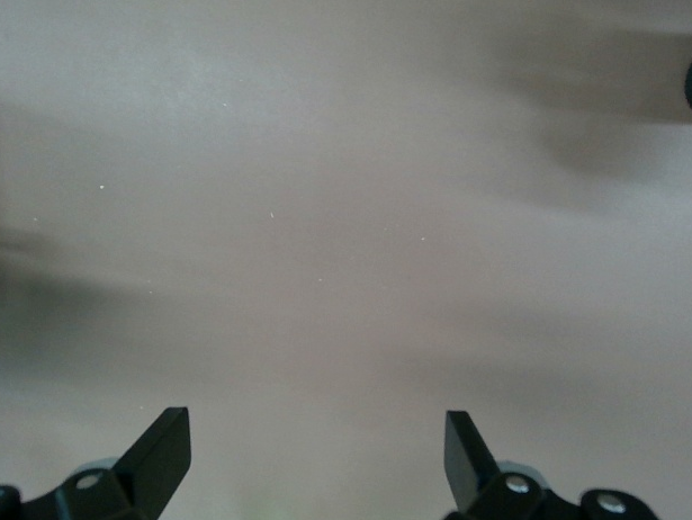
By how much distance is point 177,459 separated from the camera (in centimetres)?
14.6

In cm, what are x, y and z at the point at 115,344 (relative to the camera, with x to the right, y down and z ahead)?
(-31.7, 11.7, 59.7)

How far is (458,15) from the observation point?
0.49m

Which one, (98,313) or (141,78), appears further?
(98,313)

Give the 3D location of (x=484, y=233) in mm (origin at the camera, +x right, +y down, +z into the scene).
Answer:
(173, -33, 541)

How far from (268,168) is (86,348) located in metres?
0.36

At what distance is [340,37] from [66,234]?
16.88 inches

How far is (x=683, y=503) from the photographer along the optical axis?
1.958 ft

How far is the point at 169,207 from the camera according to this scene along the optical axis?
1.822ft

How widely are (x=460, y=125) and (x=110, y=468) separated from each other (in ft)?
1.64

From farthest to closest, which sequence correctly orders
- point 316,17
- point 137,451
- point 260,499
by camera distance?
point 260,499
point 316,17
point 137,451

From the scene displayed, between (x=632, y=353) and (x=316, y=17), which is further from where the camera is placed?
(x=632, y=353)

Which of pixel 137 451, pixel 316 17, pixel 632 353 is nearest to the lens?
pixel 137 451

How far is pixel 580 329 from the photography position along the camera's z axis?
0.56 meters

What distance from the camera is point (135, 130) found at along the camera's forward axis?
0.54 m

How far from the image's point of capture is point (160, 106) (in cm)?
53.2

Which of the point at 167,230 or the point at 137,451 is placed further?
the point at 167,230

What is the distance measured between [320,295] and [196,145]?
0.795 feet

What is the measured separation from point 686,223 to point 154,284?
678 millimetres

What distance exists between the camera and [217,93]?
0.53 m

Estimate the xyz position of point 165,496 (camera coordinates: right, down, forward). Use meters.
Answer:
(-0.054, 0.072, 0.131)

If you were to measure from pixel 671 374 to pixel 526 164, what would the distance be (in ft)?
1.12

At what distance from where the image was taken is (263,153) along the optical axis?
536 millimetres
